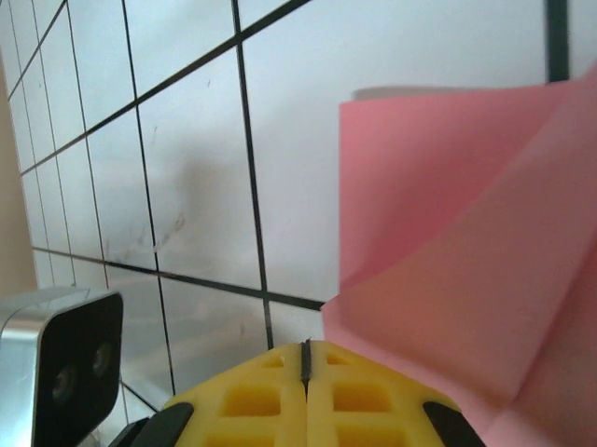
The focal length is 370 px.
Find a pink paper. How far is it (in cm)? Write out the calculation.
Pixel: (469, 186)
Opposite edges: (341, 255), (586, 255)
Size in pixels = 586 − 341 = 245 px
Physical size ≈ 6.2 cm
Distance = focal length × physical size / size in pixels = 370 × 6.2 / 245 = 9.4 cm
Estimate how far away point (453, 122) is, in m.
0.088
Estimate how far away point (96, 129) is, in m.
0.263
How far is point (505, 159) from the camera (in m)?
0.080
